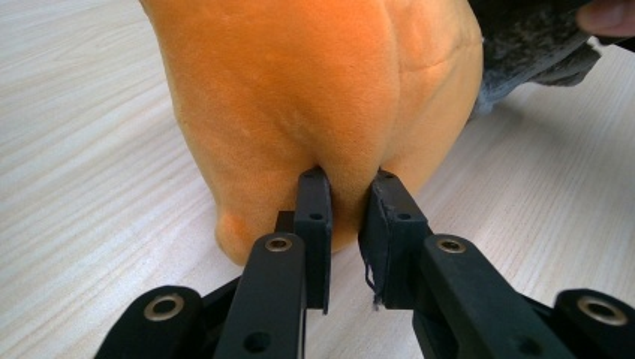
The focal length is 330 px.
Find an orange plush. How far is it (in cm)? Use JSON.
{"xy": [330, 84], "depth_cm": 9.1}
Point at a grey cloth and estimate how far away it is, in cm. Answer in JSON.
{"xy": [538, 51], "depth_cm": 14.8}
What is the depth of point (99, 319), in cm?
12.5
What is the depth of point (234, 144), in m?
0.096
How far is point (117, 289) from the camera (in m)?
0.131
